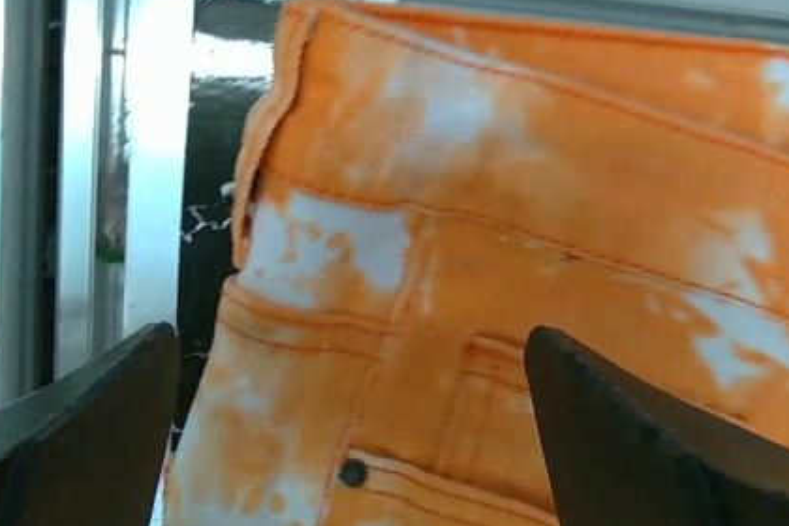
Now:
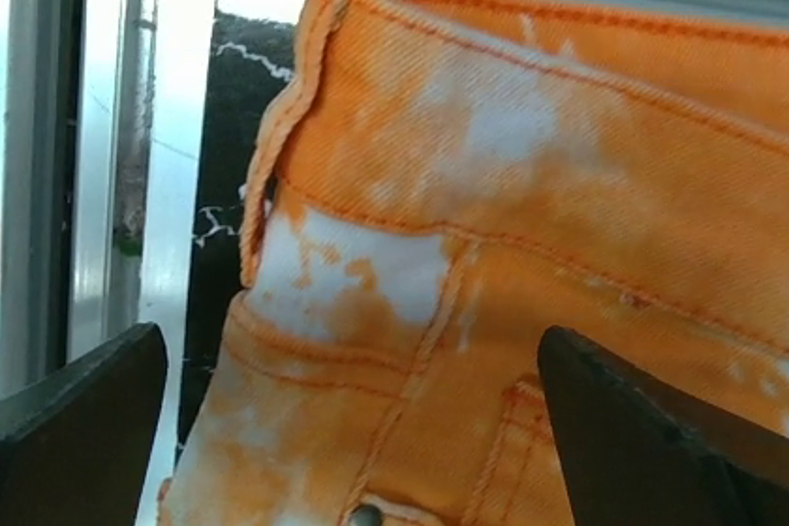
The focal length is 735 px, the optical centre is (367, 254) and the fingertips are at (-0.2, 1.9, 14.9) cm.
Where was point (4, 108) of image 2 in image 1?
out of view
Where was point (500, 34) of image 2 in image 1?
[443, 40]
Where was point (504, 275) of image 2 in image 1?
[457, 243]
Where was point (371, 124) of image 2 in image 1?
[343, 116]
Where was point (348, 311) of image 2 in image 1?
[330, 281]
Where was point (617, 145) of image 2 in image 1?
[542, 127]
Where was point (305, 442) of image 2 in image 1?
[296, 405]
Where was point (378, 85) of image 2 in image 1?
[348, 83]
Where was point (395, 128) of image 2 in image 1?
[363, 119]
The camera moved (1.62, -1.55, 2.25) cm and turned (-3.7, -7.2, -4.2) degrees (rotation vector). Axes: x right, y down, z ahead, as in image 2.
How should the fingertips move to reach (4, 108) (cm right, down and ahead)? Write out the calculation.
Match in image 1: out of view, so can't triangulate
Depth by eye ≈ 16.0 cm
Right of the camera = (x - centre x) · depth / focal length = (4 - 367) · 16.0 / 735 = -7.9 cm
Down from the camera = (y - centre y) · depth / focal length = (108 - 254) · 16.0 / 735 = -3.2 cm
Offset = (right, down, depth) - fingertips = (-7.9, -3.2, 16.0) - (-0.2, 1.9, 14.9) = (-7.7, -5.1, 1.1) cm
Is that point where the fingertips would close? no
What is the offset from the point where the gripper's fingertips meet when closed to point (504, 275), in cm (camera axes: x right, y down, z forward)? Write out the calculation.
Match in image 1: (457, 243)
Lens distortion: small
With the camera's turn undone = (457, 243) rotated by (3.7, 7.2, 4.2) degrees = (555, 205)
Parallax in y = 205 - 275 = -70 px
Pixels from centre = 205 - 254 = -49 px
Depth = (focal length · move down - pixels from centre · move ahead) / parallax = (735 · (-1.55) - (-49) · 2.25) / (-70) = (-1139.25 - (-110.25)) / (-70) = -1029 / (-70) = 14.7 cm
Right of the camera = (x - centre x) · depth / focal length = (504 - 367) · 14.7 / 735 = 2.7 cm
Down from the camera = (y - centre y) · depth / focal length = (275 - 254) · 14.7 / 735 = 0.4 cm
Offset = (right, down, depth) - fingertips = (2.7, 0.4, 14.7) - (-0.2, 1.9, 14.9) = (2.9, -1.5, -0.2) cm
Is that point where the fingertips would close? maybe
